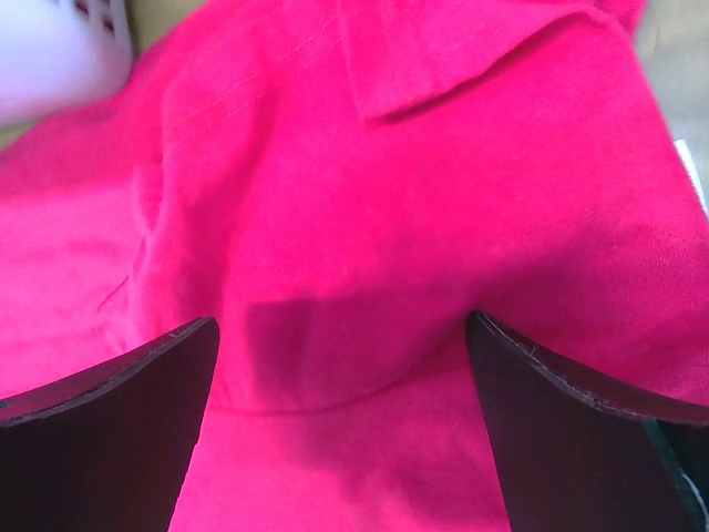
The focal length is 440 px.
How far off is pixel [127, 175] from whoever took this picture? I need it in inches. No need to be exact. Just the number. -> 7
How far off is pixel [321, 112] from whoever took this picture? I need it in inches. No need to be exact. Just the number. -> 6
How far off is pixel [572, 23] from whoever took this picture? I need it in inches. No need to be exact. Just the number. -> 5
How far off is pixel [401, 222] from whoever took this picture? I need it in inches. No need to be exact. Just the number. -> 6
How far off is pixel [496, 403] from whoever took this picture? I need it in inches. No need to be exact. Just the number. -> 5
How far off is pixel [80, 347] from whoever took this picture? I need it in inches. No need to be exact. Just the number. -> 7
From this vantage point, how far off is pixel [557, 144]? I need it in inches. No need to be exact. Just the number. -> 5
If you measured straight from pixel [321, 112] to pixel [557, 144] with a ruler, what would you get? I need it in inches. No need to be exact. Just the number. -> 3
